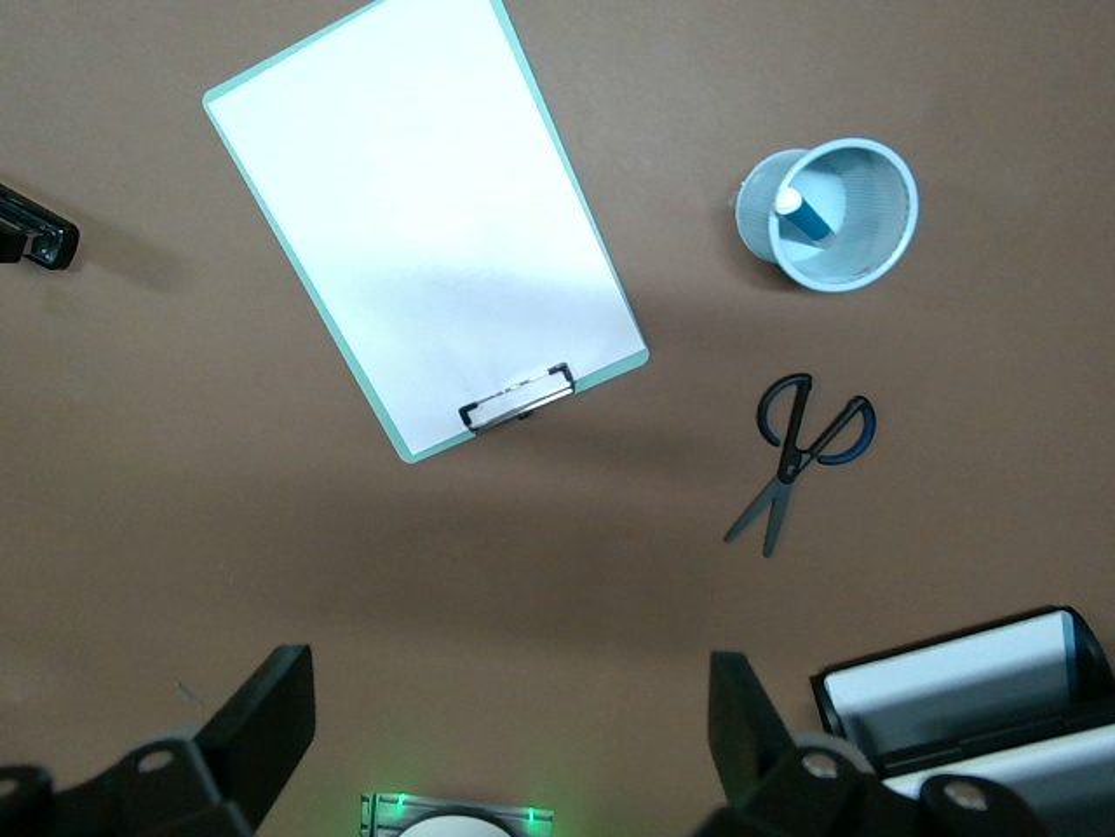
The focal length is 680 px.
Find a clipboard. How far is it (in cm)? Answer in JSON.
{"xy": [392, 143], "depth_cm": 48.5}
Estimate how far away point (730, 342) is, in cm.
52.9
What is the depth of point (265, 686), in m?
0.128
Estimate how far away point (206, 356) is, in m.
0.539
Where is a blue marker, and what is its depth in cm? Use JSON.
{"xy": [791, 204], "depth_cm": 38.4}
